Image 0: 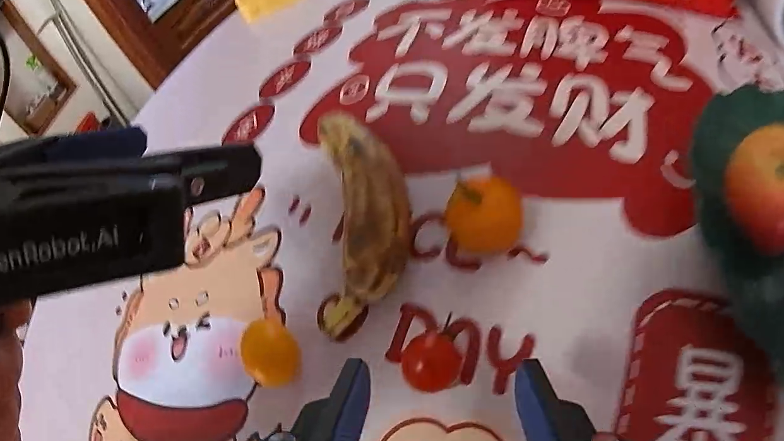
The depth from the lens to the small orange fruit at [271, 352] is 17.5 cm.
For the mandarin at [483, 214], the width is 3.9 cm.
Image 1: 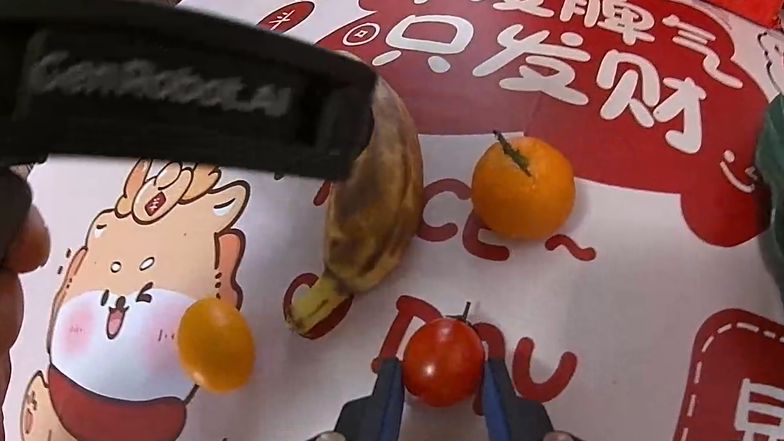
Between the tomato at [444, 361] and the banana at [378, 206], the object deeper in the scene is the banana.
